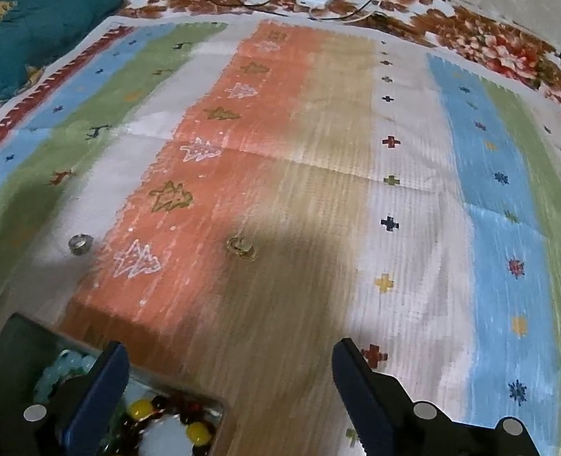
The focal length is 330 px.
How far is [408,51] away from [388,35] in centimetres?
7.2

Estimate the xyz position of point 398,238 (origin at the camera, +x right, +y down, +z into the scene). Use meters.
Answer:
(0.099, 0.007, 0.265)

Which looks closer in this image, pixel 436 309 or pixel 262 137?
pixel 436 309

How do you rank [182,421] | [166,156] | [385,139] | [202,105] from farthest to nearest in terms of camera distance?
1. [202,105]
2. [385,139]
3. [166,156]
4. [182,421]

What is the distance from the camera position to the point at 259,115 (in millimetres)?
364

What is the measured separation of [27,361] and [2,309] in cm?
9.0

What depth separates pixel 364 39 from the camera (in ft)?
1.752

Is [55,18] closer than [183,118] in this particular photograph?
No

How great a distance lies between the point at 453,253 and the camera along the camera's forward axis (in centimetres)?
25.6

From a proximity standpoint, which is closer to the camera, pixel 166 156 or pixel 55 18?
pixel 166 156

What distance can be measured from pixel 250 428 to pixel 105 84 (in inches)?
19.70

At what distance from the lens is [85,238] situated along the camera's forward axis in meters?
0.250

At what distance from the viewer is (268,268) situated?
0.244 meters

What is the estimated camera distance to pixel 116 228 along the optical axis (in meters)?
0.259

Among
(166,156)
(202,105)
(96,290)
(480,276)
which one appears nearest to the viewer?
(96,290)

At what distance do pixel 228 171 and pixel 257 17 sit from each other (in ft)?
1.523

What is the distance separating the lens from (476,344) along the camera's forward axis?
0.689ft

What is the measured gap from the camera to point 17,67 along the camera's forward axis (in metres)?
0.423

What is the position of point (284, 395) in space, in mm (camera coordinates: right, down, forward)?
(5, 103, 188)

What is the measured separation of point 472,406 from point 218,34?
63.4 cm

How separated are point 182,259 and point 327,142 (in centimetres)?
19.4

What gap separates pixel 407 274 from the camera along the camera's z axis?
0.244m

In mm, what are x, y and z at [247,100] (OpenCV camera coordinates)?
(-36, -157, 385)
